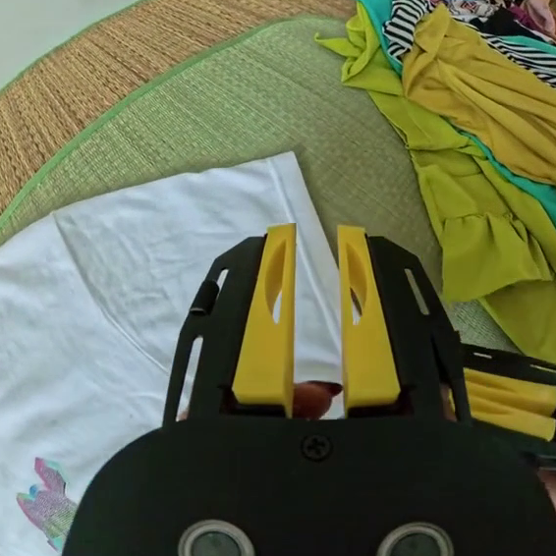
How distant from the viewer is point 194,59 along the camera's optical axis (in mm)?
285

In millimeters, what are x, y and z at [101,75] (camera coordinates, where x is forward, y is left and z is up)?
(274, 259, 264)

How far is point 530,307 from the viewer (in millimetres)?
225

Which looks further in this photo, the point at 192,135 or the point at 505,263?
the point at 192,135

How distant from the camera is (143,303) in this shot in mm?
217

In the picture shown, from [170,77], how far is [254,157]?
174 millimetres

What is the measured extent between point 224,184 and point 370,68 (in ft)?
0.790

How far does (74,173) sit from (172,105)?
134mm

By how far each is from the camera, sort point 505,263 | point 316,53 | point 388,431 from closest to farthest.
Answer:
point 388,431 → point 505,263 → point 316,53

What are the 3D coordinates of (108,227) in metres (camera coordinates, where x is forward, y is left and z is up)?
(0.226, 0.156, 0.041)

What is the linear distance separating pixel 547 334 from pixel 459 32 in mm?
418

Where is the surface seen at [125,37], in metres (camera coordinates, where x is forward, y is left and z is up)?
(0.293, 0.262, 0.360)

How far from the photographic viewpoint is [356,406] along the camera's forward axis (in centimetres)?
6.4

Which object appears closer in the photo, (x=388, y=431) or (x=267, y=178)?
(x=388, y=431)

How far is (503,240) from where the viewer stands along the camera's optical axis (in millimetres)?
192

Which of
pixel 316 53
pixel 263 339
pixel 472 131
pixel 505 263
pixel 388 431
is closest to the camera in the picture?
pixel 388 431

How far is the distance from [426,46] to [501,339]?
0.349 m

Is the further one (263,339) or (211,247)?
(211,247)

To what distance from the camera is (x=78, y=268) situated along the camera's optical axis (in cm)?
21.5

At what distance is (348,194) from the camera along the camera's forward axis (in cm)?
25.2

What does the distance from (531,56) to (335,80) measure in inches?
12.10

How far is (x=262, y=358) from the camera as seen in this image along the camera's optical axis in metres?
0.074

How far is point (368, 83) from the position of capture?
27.1 centimetres
